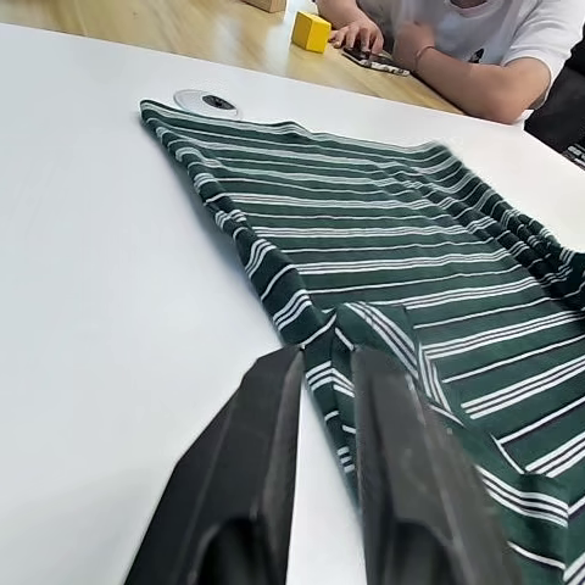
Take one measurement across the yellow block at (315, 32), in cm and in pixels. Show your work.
True size ≈ 6.8 cm
Opposite edges: (292, 28), (329, 36)
Size in the image = √((329 - 292)² + (36 - 28)²) = 38 px
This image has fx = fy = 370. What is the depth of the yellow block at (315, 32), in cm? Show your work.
Distance = focal length · true size / size in the image = 370 · 6.8 / 38 = 66.2 cm
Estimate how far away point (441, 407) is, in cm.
18.1
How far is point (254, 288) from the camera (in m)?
0.204
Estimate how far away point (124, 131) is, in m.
0.261
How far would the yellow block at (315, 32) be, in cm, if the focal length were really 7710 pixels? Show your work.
Distance = focal length · true size / size in the image = 7710 · 6.8 / 38 = 1379.7 cm
